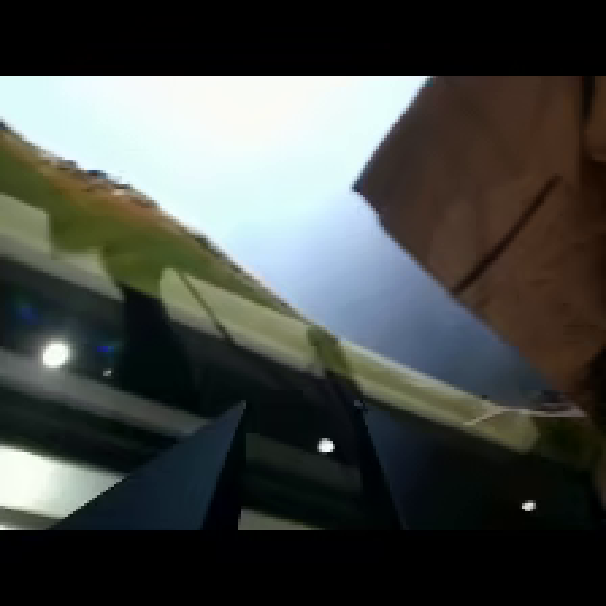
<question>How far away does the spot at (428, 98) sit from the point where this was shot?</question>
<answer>Approx. 0.205 m</answer>
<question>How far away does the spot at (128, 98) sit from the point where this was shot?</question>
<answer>Approx. 0.192 m</answer>
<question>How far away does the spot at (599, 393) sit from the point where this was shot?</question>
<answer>Approx. 0.267 m</answer>
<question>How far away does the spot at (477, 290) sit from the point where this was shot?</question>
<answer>Approx. 0.236 m</answer>
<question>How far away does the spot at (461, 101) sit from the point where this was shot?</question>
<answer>Approx. 0.207 m</answer>
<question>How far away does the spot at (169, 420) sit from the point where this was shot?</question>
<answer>Approx. 0.224 m</answer>
